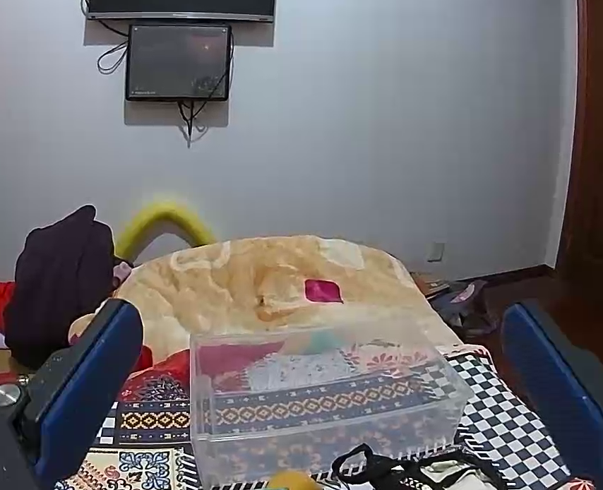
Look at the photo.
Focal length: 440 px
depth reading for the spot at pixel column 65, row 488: 12.6 inches
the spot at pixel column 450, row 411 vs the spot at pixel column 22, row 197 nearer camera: the spot at pixel column 450, row 411
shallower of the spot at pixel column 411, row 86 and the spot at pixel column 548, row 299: the spot at pixel column 411, row 86
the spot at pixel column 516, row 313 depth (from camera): 4.0 inches
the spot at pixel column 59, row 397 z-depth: 3.0 inches
